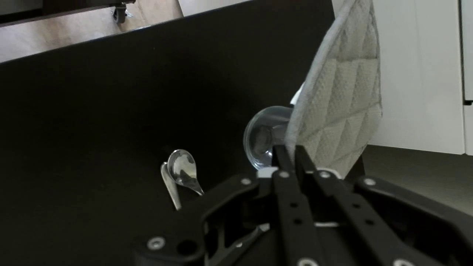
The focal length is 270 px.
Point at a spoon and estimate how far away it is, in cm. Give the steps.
Position in the image: (181, 163)
Opposite edges: (172, 177), (196, 170)
Size in the image = √((196 - 172)² + (177 - 170)²) = 25 px
Real size ≈ 3.0 cm
Distance from the camera = focal length · real size / size in the image = 270 · 3.0 / 25 = 32.4 cm
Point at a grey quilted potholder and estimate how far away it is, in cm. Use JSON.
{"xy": [335, 88], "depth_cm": 18.8}
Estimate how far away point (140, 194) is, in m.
0.296
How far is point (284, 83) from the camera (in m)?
0.412
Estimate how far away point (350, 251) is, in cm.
8.4
